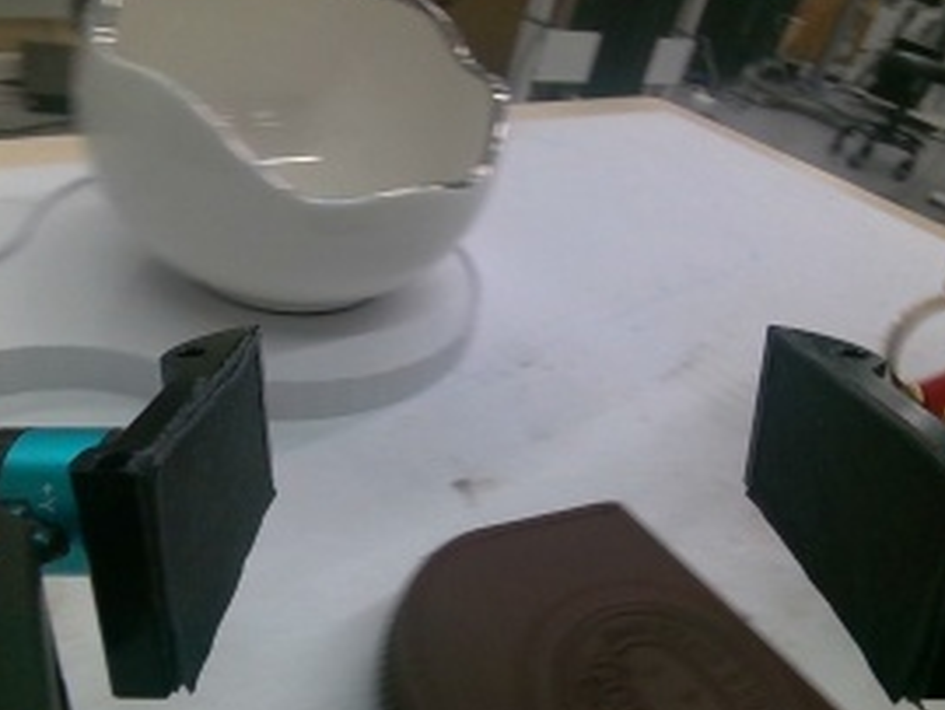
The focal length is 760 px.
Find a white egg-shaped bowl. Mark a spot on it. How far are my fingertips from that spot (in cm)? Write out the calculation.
Where the fingertips would meet: at (509, 420), depth ≈ 11.4 cm
White egg-shaped bowl: at (292, 106), depth ≈ 30.1 cm
Forward = object depth − fingertip depth = 30.1 − 11.4 = 18.7 cm
Right of the fingertips ≈ -7.0 cm
Down from the fingertips ≈ -11.2 cm
Distance = √(forward² + right² + down²) = √(18.7² + (-7.0)² + (-11.2)²) = 22.9 cm
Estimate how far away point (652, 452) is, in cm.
26.6
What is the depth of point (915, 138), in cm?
343.5
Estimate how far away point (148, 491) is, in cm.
7.1
